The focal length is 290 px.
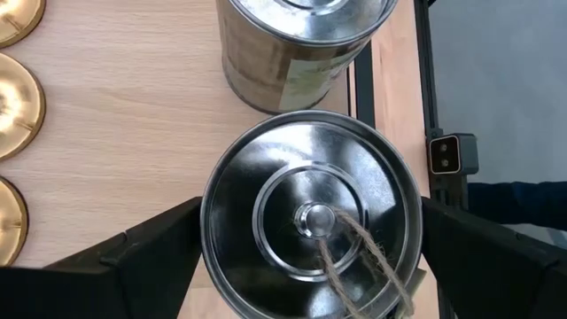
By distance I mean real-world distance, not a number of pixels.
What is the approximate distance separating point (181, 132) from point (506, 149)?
5.008 feet

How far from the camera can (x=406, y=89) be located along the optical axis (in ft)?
1.257

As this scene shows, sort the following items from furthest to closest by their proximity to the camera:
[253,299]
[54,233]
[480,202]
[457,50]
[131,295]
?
[457,50] → [480,202] → [54,233] → [253,299] → [131,295]

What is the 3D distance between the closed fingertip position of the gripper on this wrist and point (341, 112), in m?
0.109

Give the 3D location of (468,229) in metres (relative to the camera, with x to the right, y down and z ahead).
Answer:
(0.050, 0.018, 0.078)

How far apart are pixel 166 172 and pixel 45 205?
6.8 centimetres

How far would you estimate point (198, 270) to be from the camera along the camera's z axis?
0.565 ft

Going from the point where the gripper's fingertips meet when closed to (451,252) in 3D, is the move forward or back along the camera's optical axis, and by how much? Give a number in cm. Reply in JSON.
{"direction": "back", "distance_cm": 2.5}

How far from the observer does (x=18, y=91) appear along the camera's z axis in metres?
0.161

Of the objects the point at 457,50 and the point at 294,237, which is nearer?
the point at 294,237

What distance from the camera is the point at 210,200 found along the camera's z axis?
91mm

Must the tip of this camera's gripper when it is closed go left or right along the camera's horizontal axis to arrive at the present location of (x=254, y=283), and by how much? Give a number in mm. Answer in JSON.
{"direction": "left", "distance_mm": 20}

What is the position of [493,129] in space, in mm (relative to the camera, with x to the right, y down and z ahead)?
(931, -146, 1276)

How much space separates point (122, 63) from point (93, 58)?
1.7 cm

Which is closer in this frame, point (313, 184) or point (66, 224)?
point (313, 184)

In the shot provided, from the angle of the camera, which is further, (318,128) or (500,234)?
(318,128)

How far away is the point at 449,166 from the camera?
33.3cm

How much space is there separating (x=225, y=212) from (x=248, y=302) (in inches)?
1.14

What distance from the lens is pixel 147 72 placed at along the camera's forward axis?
0.181 m

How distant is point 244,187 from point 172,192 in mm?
100

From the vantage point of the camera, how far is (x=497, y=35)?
52.44 inches

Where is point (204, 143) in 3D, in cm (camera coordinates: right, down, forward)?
(-5.2, -1.2, 18.1)

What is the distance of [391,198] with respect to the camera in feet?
0.321

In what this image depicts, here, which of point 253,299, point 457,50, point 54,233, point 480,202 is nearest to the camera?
point 253,299

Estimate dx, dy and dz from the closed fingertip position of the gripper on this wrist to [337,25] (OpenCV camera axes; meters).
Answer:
(0.010, -0.072, 0.001)

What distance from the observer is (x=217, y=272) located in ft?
0.290

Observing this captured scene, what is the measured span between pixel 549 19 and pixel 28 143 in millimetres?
2025
